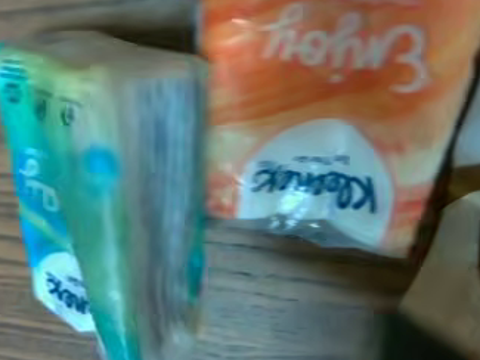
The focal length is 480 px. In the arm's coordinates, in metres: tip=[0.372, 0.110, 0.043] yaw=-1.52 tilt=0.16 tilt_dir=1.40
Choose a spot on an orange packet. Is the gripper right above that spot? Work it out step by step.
Orange packet: at (347, 52)
Going straight down, the gripper lands at: (190, 281)
Gap right in the image ≈ 0.028 m
Gap up in the image ≈ 0.052 m
Image right, in the arm's axes = (cos(yaw), sin(yaw)) = (cos(-1.52), sin(-1.52)) = (0.051, -0.999)
Image up, in the arm's axes = (-sin(yaw), cos(yaw)) = (0.999, 0.051)
Move = gap right × image right + gap up × image up = 0.028 × (0.051, -0.999) + 0.052 × (0.999, 0.051) = (0.053, -0.025) m
New position = tip + move = (0.372, 0.110) + (0.053, -0.025) = (0.425, 0.085) m
Length of the move = √(0.053² + (-0.025)²) = 0.059 m
Lined up (within 0.02 m)? 0.059 ≥ 0.02, so no
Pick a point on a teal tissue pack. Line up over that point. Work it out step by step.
Teal tissue pack: at (105, 229)
Going straight down, the gripper lands at: (190, 281)
Gap right in the image ≈ -0.016 m
Gap up in the image ≈ 0.018 m
Image right, in the arm's axes = (cos(yaw), sin(yaw)) = (cos(-1.52), sin(-1.52)) = (0.051, -0.999)
Image up, in the arm's axes = (-sin(yaw), cos(yaw)) = (0.999, 0.051)
Move = gap right × image right + gap up × image up = -0.016 × (0.051, -0.999) + 0.018 × (0.999, 0.051) = (0.017, 0.017) m
New position = tip + move = (0.372, 0.110) + (0.017, 0.017) = (0.389, 0.127) m
Length of the move = √(0.017² + 0.017²) = 0.024 m
Already lined up (within 0.02 m)? 0.024 ≥ 0.02, so no
